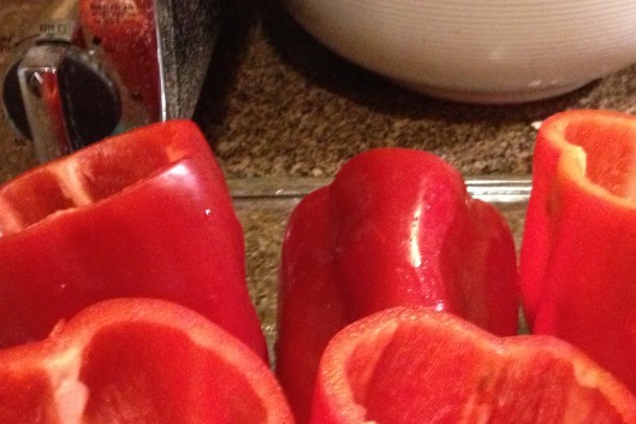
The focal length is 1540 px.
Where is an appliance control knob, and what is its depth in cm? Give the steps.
Location: (60, 99)
Edge pixels: (13, 65), (108, 135)
Span in pixels = √((108 - 13)² + (135 - 65)²) = 118 px
True span ≈ 3.5 cm
Depth = focal length × true span / span in pixels = 1540 × 3.5 / 118 = 45.7 cm
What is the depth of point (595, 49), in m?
0.530
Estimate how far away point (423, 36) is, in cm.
51.9
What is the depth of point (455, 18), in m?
0.509
